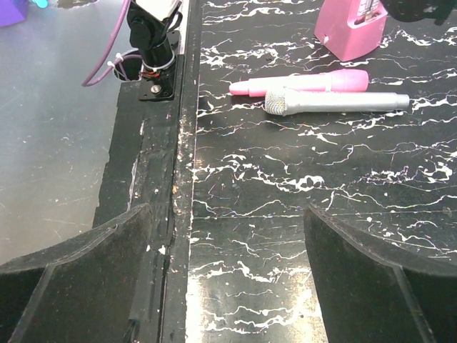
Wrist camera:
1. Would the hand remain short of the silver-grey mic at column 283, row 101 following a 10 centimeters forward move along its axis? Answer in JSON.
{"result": true}
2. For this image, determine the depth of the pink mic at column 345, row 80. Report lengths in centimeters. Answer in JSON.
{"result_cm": 46.8}
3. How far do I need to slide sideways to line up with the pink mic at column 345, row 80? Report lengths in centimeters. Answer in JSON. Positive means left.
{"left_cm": -19.7}
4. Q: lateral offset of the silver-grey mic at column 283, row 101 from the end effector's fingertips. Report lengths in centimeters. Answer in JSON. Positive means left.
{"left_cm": -8.9}
